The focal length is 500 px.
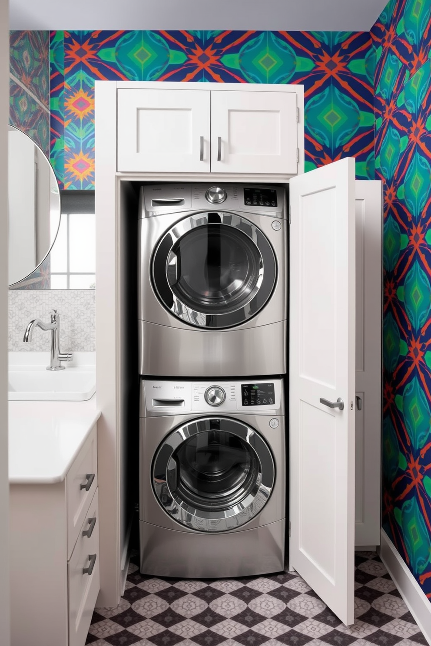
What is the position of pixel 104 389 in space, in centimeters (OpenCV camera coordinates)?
(-45, 27, 201)

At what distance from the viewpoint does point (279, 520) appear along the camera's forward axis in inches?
87.9

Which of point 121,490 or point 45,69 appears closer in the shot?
point 121,490

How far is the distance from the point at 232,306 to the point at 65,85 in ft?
5.19

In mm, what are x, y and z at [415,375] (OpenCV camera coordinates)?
(834, 220, 2082)

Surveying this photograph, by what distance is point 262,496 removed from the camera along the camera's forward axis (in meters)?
2.21

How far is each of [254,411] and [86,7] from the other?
2.15 m

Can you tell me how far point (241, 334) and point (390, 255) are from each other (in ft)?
2.74

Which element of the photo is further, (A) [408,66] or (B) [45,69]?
(B) [45,69]

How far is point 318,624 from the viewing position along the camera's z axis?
1.94m

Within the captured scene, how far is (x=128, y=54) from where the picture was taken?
2.72m

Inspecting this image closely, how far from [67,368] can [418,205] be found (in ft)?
6.00

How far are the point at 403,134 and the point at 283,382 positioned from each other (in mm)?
1240

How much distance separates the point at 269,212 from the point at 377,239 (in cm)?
56

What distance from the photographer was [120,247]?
208cm

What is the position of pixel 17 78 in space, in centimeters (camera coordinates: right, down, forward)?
(-94, -116, 237)

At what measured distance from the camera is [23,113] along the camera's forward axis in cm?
243

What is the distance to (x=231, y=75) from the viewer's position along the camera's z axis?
9.00ft

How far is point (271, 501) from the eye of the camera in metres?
2.22

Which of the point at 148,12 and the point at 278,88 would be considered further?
the point at 148,12

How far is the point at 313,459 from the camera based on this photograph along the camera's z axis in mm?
2057
